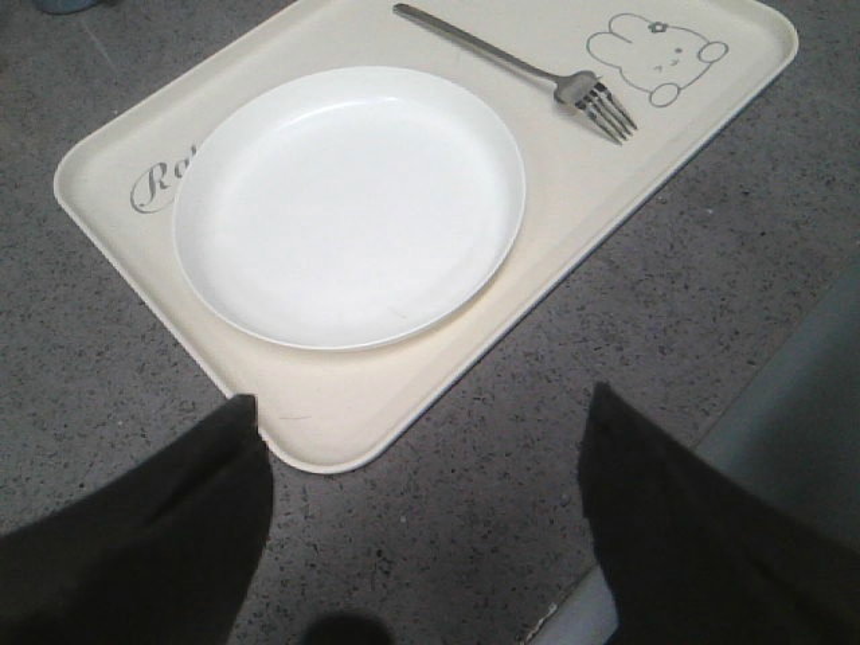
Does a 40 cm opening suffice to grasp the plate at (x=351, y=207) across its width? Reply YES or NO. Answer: YES
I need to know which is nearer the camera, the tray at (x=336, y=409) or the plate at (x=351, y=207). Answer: tray
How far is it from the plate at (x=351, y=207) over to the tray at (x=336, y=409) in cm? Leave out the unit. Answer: 11.7
